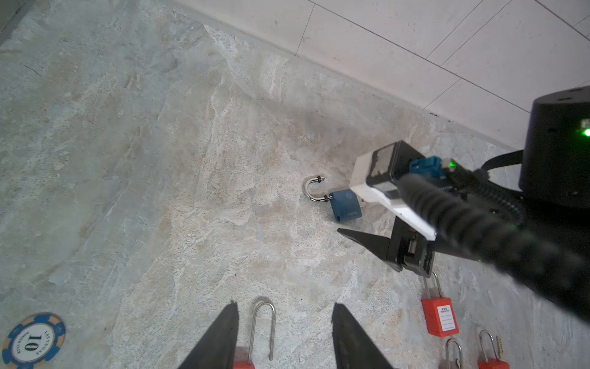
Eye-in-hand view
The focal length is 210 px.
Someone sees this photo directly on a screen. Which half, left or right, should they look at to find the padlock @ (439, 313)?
Right

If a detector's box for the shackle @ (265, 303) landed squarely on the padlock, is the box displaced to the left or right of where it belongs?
Right

